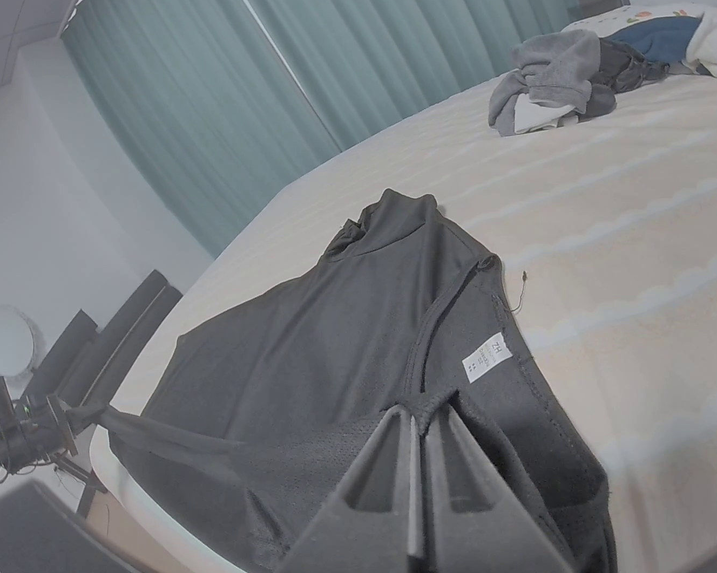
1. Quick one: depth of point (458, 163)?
Around 15.4 inches.
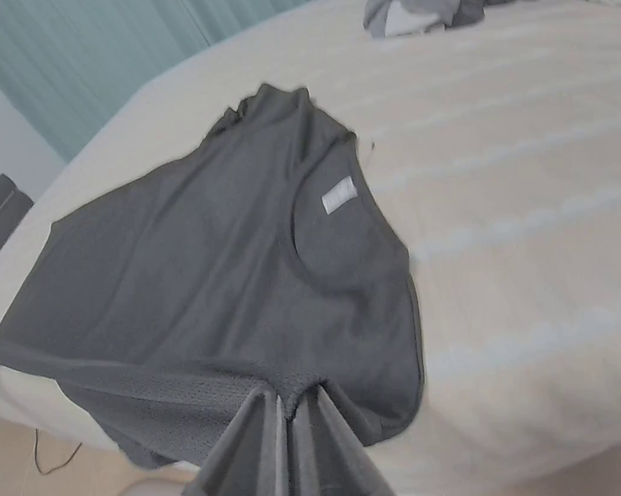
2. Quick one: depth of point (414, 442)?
Around 6.1 inches.
